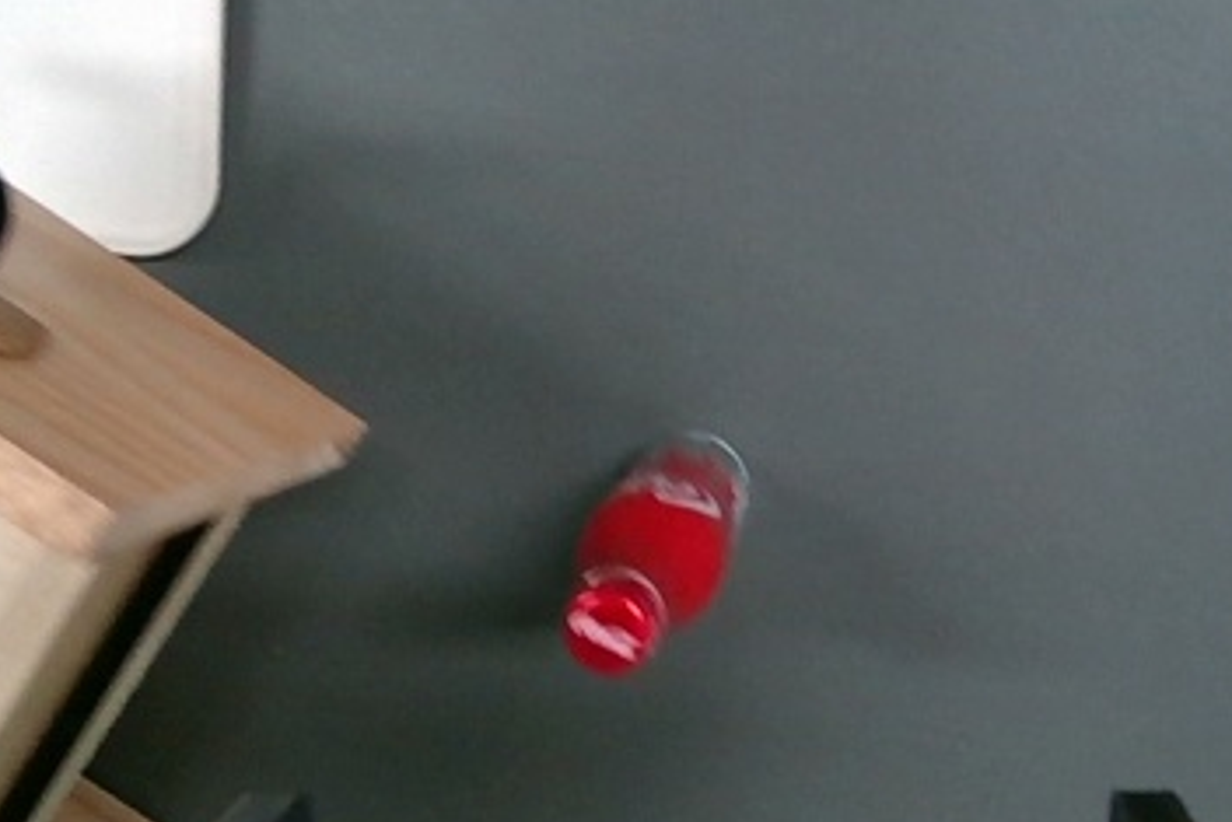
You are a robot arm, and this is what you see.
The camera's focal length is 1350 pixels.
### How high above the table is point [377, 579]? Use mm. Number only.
0

